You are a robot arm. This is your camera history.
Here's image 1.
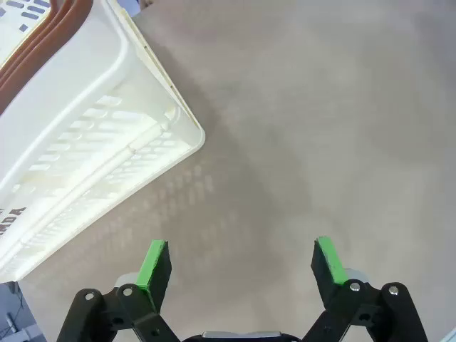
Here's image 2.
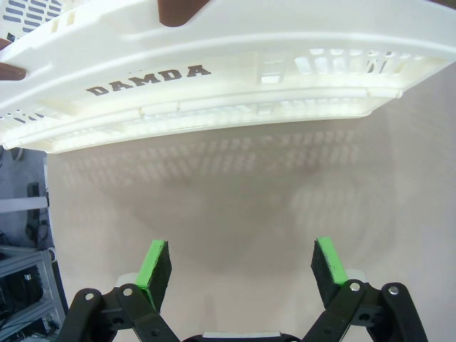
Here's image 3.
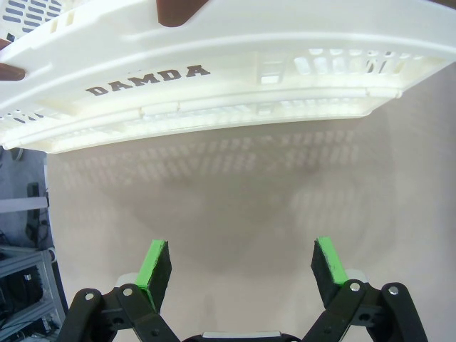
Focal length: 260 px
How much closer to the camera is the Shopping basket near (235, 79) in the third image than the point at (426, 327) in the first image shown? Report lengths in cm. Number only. 5.5
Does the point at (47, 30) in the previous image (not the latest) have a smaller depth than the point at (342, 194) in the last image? Yep
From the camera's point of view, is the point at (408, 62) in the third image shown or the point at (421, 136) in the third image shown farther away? point at (421, 136) in the third image shown
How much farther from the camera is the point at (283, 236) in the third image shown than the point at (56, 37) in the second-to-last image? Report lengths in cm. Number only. 18.1
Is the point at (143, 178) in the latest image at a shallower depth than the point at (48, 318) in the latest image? Yep
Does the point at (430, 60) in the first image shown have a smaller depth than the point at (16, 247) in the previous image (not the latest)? Yep
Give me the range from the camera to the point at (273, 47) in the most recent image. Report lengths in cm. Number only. 9.4
